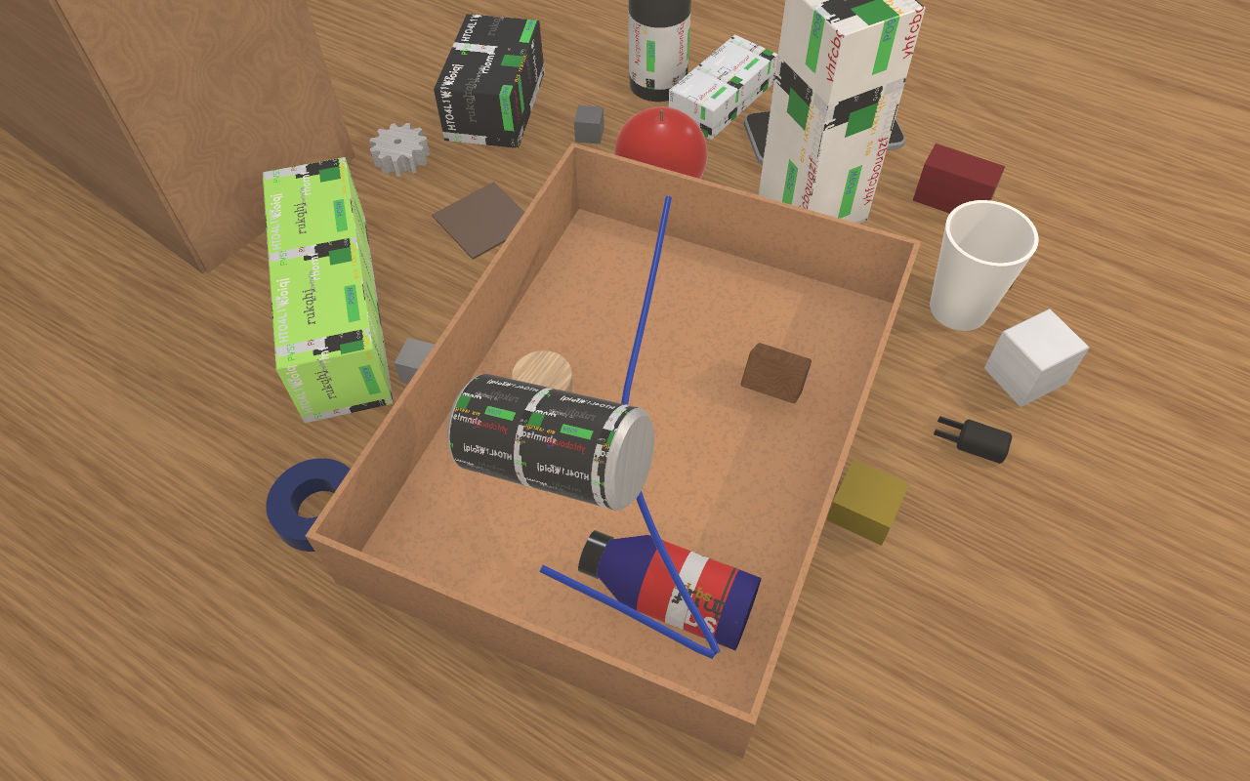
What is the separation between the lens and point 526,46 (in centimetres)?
91.0

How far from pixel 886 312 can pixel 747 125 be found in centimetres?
25.1

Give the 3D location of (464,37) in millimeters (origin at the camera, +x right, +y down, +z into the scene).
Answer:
(-155, -340, 919)

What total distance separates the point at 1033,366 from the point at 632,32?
0.482 meters

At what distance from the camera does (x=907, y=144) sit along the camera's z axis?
915 millimetres

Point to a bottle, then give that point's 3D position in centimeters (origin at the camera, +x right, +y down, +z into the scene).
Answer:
(659,594), at (2.2, 13.0, 60.9)

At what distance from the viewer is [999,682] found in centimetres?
62.1

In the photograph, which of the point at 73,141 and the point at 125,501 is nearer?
the point at 125,501

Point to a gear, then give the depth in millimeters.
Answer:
[399,149], 892 millimeters

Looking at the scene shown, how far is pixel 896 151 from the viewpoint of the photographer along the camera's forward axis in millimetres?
910

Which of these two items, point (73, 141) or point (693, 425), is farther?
point (73, 141)

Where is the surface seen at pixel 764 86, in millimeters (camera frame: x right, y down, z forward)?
(139, -305, 955)

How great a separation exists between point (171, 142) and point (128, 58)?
7.6 centimetres

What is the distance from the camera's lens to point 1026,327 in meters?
0.725

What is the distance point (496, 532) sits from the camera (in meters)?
0.683

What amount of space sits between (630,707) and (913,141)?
0.606 metres

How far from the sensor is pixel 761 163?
89.9 cm

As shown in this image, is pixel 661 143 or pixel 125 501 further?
pixel 661 143

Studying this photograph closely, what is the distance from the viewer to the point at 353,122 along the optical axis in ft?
3.096
